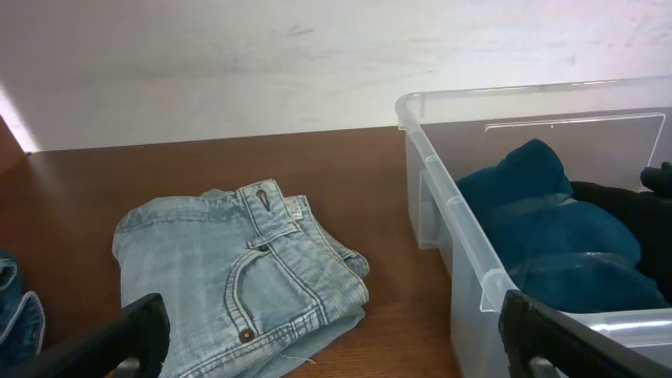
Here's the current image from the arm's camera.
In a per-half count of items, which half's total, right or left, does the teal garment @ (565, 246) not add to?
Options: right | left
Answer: left
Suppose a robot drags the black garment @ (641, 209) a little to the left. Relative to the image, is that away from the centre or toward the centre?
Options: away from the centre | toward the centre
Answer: toward the centre
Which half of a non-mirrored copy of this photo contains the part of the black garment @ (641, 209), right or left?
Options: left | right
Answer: right
